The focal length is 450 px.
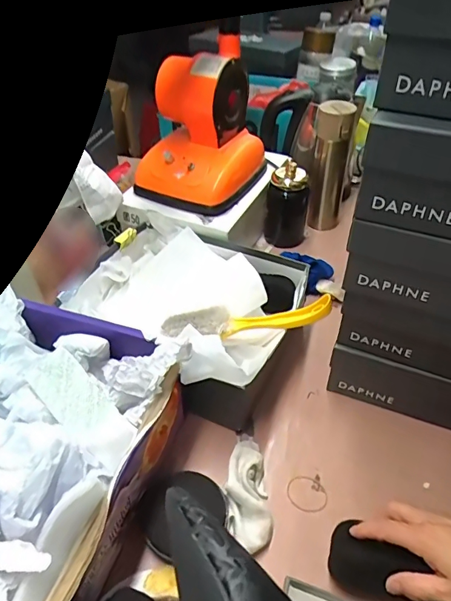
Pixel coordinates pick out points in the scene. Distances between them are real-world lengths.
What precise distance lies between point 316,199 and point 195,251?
285mm

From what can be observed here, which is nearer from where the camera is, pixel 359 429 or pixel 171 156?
pixel 359 429

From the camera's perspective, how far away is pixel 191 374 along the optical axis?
0.52m

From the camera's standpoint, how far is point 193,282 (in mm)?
771

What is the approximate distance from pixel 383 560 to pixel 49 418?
13.81 inches

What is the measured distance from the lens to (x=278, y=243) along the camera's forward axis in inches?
34.06

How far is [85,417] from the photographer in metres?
0.45

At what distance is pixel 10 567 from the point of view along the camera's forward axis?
341 millimetres

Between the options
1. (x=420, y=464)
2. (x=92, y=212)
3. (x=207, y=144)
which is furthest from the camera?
(x=207, y=144)

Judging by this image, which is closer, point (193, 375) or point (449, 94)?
point (449, 94)

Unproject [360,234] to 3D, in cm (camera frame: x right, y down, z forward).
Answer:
(13.2, -6.5, 44.5)

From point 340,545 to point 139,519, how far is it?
0.702 ft

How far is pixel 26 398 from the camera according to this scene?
46.2 centimetres

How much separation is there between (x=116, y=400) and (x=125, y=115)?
1242mm

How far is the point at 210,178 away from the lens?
2.442 ft

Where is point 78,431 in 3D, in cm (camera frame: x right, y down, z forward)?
(-14.3, 12.7, 44.3)

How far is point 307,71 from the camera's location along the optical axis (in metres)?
1.09

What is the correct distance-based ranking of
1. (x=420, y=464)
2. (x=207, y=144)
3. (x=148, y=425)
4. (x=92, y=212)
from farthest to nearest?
(x=207, y=144) → (x=92, y=212) → (x=420, y=464) → (x=148, y=425)

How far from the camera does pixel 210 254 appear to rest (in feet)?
2.42

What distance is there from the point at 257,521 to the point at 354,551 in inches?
4.06

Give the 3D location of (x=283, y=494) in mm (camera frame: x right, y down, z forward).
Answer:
(68, 227, 530)

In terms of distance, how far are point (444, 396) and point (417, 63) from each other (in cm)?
38.5

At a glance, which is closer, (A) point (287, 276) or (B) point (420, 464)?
(B) point (420, 464)
